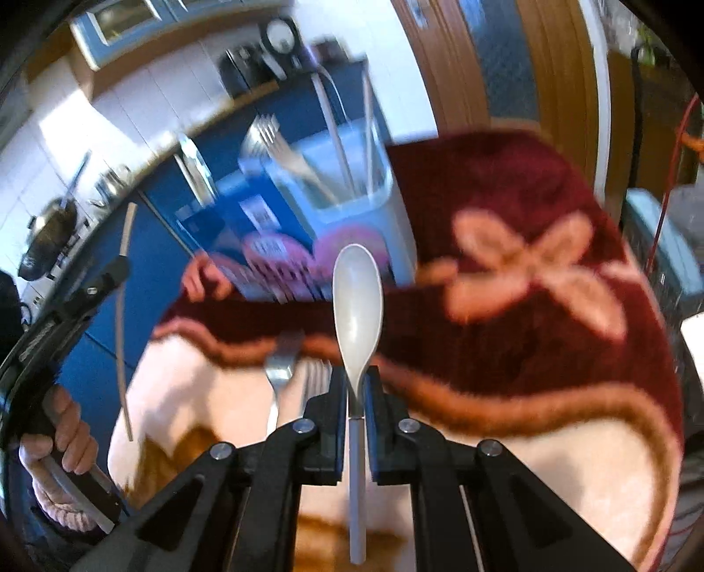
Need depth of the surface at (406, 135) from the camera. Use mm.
1291
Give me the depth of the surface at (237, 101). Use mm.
614
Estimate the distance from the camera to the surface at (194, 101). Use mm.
841
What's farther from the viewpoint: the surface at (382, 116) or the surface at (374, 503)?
surface at (382, 116)
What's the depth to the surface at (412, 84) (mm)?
1001
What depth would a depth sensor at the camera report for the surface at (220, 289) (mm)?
341
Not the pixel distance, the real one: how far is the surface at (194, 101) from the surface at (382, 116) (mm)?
998
